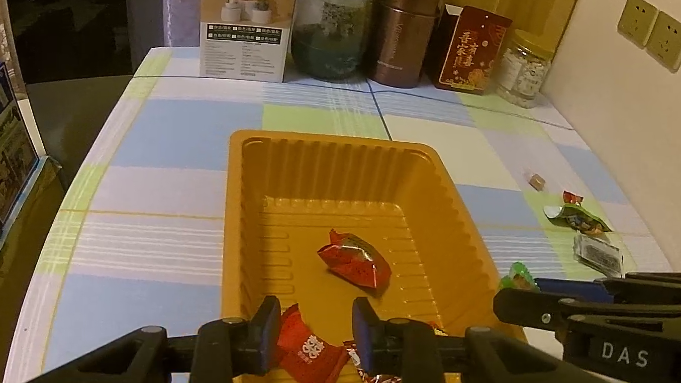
Scanning sideways across the image, starting from which edge, left or right, would the red box at column 472, row 49 turn up later?
left
Which of the red candy at column 311, row 350 or the red packet at column 350, row 260 survives longer if the picture is cropped upward from its bottom?
the red packet
